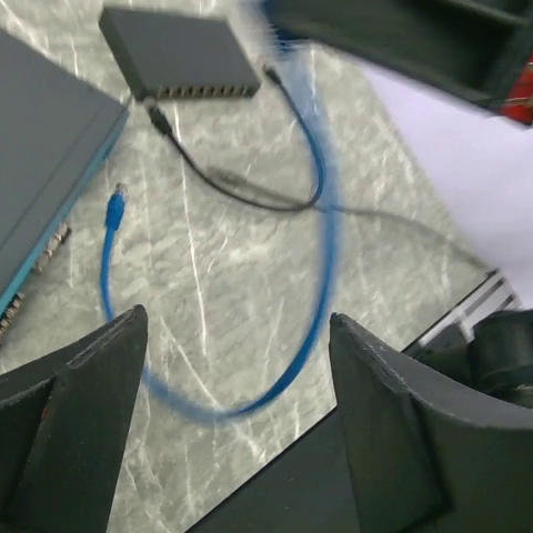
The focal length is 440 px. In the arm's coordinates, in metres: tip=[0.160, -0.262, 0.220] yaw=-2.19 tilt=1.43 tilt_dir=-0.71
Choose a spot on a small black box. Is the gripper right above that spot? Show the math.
Small black box: pixel (171, 54)
Spot straight below the gripper: (83, 416)
Gap right in the image ≈ 0.004 m
Gap up in the image ≈ 0.356 m
Image right, in the arm's axes = (cos(yaw), sin(yaw)) = (cos(-2.19), sin(-2.19)) = (-0.580, -0.814)
Image up, in the arm's axes = (-sin(yaw), cos(yaw)) = (0.814, -0.580)
Move = gap right · image right + gap up · image up = 0.004 · (-0.580, -0.814) + 0.356 · (0.814, -0.580) = (0.287, -0.210) m
New position = tip + move = (0.160, -0.262) + (0.287, -0.210) = (0.447, -0.472) m
Distance to move = √(0.287² + (-0.210)²) = 0.356 m
Lined up (within 0.02 m)? 0.356 ≥ 0.02, so no
